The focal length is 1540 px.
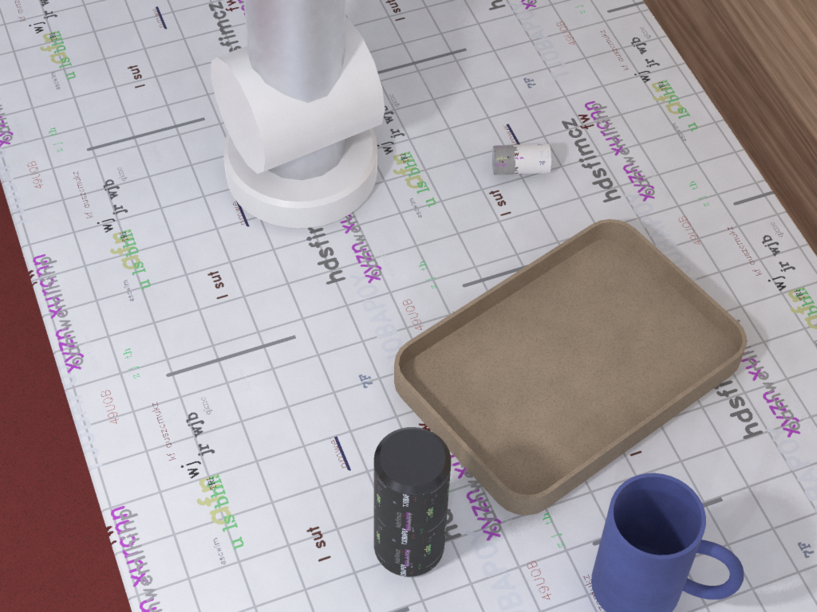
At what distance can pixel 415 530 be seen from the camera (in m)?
1.082

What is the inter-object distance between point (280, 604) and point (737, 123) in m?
0.850

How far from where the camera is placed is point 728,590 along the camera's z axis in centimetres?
109.0

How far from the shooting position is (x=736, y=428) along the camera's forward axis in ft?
4.024

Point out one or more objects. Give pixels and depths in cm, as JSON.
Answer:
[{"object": "battery", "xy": [521, 158], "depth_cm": 135.8}, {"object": "tray", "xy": [567, 364], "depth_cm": 125.6}]

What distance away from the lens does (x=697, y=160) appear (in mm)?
1392

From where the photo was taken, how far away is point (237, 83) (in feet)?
4.054

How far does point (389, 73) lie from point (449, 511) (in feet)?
1.527

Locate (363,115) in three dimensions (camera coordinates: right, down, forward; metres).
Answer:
(-0.037, -0.158, 1.276)

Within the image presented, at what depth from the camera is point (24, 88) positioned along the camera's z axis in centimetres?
142.8

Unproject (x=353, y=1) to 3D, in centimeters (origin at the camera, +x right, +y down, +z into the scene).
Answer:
(-5.3, -29.8, 150.5)

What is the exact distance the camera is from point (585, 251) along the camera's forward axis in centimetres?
132.5

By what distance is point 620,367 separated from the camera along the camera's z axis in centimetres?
125.5

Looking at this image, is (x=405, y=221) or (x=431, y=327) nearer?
(x=431, y=327)

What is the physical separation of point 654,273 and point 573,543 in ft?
0.880

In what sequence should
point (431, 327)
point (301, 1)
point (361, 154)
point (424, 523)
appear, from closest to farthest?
point (424, 523) → point (301, 1) → point (431, 327) → point (361, 154)

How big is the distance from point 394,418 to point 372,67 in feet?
0.945

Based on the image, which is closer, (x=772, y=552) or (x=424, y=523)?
(x=424, y=523)
